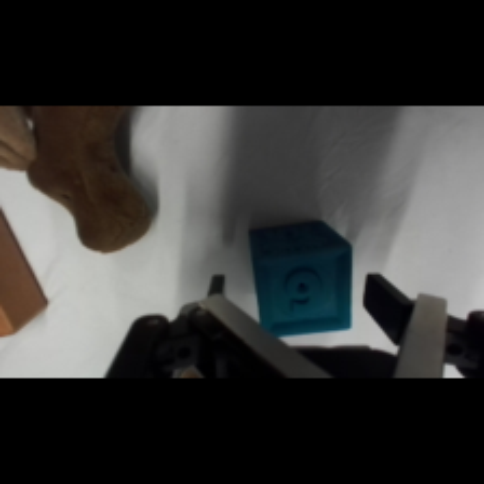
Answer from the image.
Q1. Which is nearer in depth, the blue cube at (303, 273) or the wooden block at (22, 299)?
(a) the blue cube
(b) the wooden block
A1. a

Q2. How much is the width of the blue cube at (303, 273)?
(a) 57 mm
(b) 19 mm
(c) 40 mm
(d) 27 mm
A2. a

